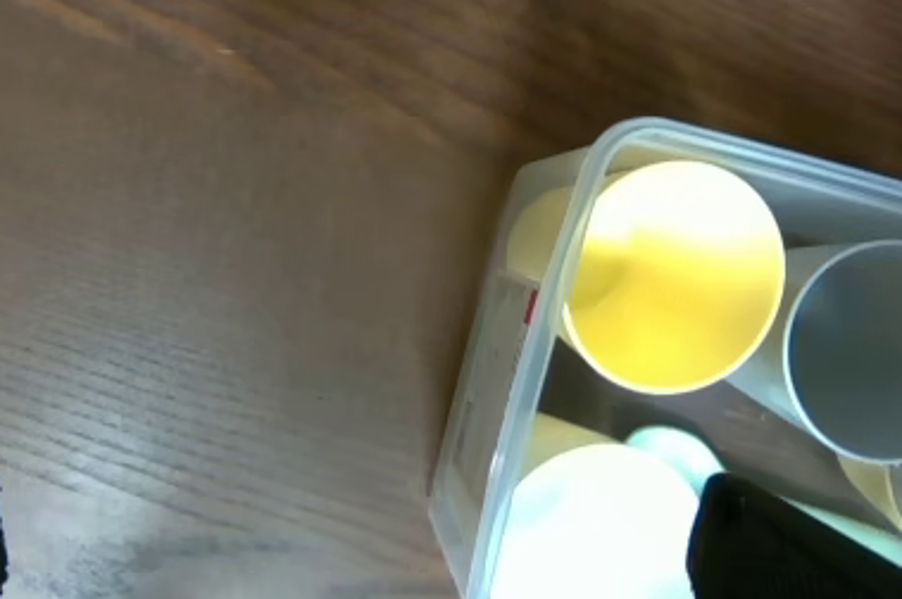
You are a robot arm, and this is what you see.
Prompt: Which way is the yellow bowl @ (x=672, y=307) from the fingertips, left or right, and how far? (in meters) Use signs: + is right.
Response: +0.125

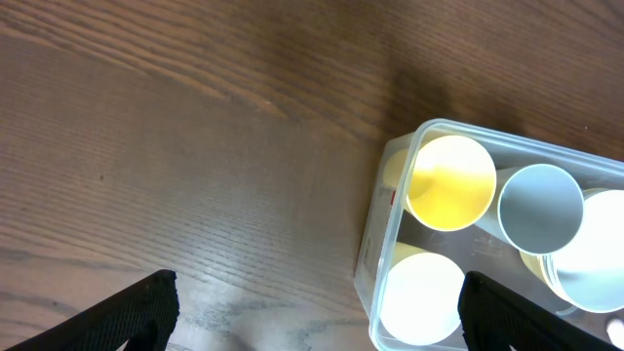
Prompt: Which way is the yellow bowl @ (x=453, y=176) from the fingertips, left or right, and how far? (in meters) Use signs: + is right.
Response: +0.129

